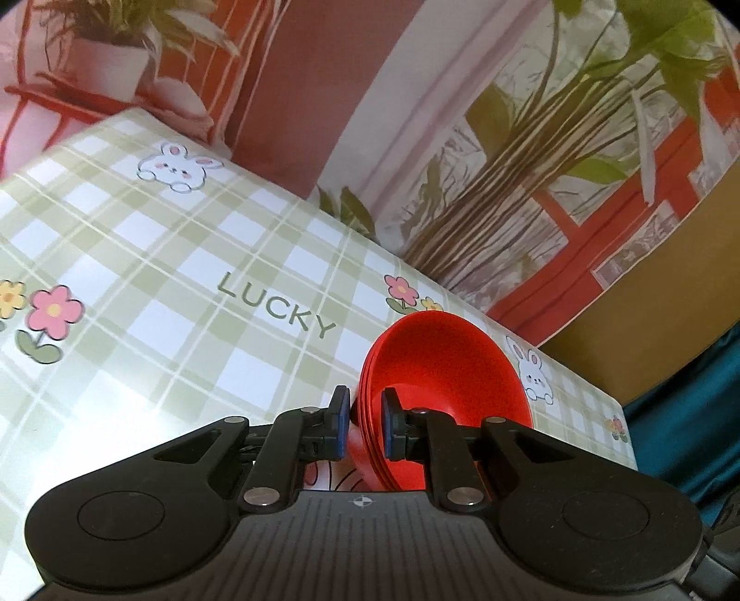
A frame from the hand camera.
the worktop near column 184, row 258 depth: 235 mm
camera proximity point column 397, row 118 vs point column 490, row 398: Point column 490, row 398
depth order point column 384, row 243 vs point column 272, row 264 - farther: Point column 384, row 243
range to point column 570, row 323: 451 mm
point column 286, row 70 z-depth: 285 mm
point column 235, row 266 depth value: 259 mm
